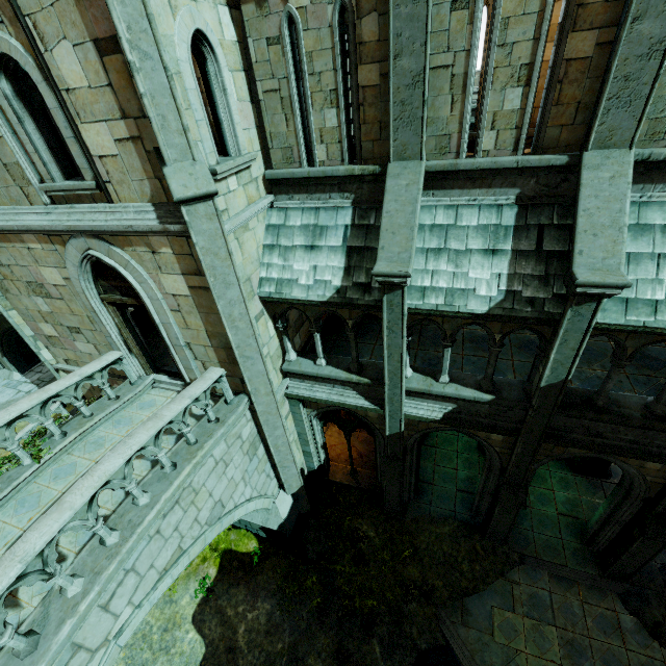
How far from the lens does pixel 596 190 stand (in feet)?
17.5

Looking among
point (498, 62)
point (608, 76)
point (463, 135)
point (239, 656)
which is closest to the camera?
point (608, 76)

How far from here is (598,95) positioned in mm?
5129

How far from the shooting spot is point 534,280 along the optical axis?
608 centimetres

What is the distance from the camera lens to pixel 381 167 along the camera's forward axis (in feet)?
21.6

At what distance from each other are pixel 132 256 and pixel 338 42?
17.9 feet

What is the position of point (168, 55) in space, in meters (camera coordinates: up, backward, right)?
(4.08, -4.90, -2.43)

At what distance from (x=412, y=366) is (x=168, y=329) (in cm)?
602

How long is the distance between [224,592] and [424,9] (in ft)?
48.5

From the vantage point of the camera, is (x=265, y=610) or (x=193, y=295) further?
(x=265, y=610)

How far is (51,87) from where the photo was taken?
527 cm

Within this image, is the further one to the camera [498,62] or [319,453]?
[319,453]

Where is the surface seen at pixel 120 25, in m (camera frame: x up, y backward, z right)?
(3.92, -4.25, -2.72)

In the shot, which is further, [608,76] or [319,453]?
[319,453]

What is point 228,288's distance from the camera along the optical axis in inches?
251

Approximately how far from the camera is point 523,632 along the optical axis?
904cm

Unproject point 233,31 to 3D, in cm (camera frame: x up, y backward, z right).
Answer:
(559, -618, -184)

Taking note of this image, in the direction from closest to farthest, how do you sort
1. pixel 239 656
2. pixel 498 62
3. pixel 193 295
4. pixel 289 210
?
1. pixel 498 62
2. pixel 193 295
3. pixel 289 210
4. pixel 239 656

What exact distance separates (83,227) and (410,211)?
245 inches

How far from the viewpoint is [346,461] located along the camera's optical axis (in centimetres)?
1300

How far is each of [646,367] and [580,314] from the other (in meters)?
5.50

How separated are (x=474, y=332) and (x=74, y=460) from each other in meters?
11.3

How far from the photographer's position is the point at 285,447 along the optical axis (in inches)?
373
